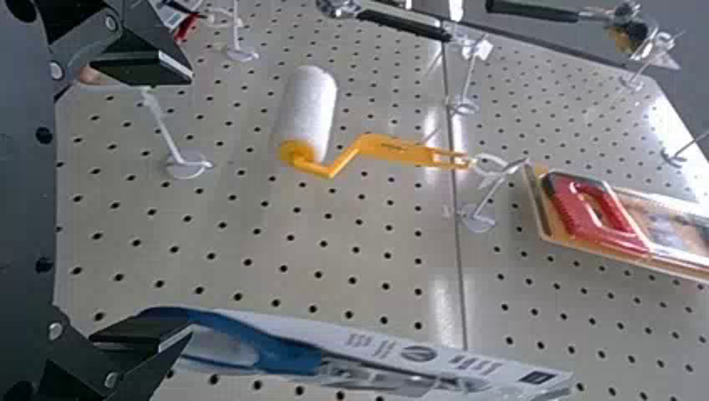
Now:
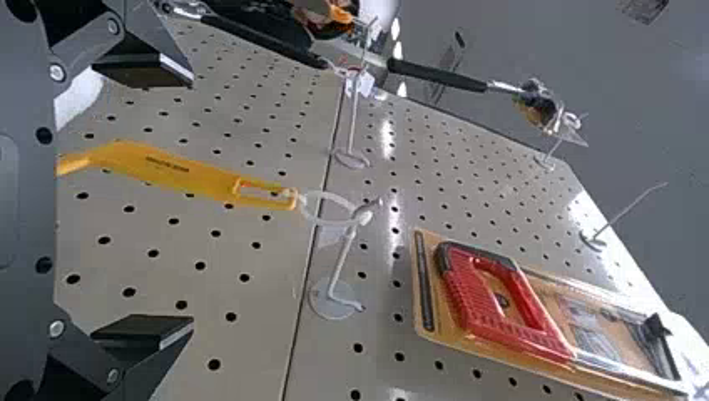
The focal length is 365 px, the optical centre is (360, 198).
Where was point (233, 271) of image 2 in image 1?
[410, 204]
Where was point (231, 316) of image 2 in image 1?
[418, 233]
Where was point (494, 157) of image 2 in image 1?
[581, 86]
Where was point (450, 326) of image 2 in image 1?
[562, 233]
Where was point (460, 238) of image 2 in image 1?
[558, 166]
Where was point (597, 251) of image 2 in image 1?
[678, 167]
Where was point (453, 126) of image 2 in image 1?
[542, 58]
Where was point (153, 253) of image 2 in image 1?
[361, 196]
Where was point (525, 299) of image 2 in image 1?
[615, 212]
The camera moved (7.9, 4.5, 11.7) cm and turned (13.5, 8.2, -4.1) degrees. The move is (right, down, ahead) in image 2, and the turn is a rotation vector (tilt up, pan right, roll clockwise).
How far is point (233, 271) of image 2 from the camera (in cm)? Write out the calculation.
In image 1: (410, 204)
Lens distortion: small
Corrected for the turn = (410, 204) rotated by (-13.5, -8.2, 4.1) degrees = (354, 293)
Disparity in x = 354 − 233 = 121 px
Pixels from centre = 354 − 360 = -6 px
Depth = (focal length × move right − pixels from centre × move ahead) / disparity = (365 × 7.9 − (-6) × 11.7) / 121 = (2883.5 − (-70.2)) / 121 = 2953.7 / 121 = 24.4 cm
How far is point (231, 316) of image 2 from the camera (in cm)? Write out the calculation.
In image 1: (418, 233)
Lens distortion: small
Corrected for the turn = (418, 233) rotated by (-13.5, -8.2, 4.1) degrees = (361, 325)
Disparity in x = 361 − 231 = 130 px
Pixels from centre = 361 − 360 = 1 px
Depth = (focal length × move right − pixels from centre × move ahead) / disparity = (365 × 7.9 − 1 × 11.7) / 130 = (2883.5 − 11.7) / 130 = 2871.8 / 130 = 22.1 cm
